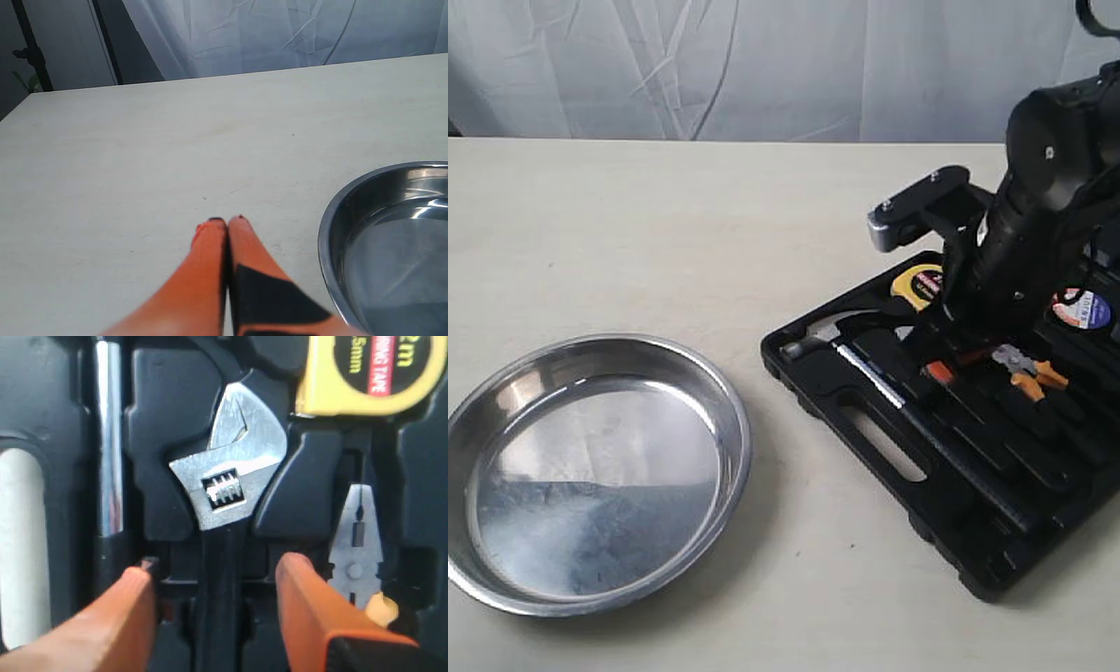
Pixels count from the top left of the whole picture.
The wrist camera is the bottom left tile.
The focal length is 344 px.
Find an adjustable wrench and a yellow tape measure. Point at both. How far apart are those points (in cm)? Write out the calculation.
Adjustable wrench: at (227, 483), depth ≈ 14.2 cm
Yellow tape measure: at (372, 371), depth ≈ 13.4 cm
Offset across the image ≈ 7.0 cm
Depth offset = 14.2 - 13.4 = 0.8 cm
Total distance = √(offset across the image² + depth offset²) = √(7.0² + 0.8²) = 7.0 cm
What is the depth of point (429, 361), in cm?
13.4
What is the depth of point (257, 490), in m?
0.144
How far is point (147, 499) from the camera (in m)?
0.143
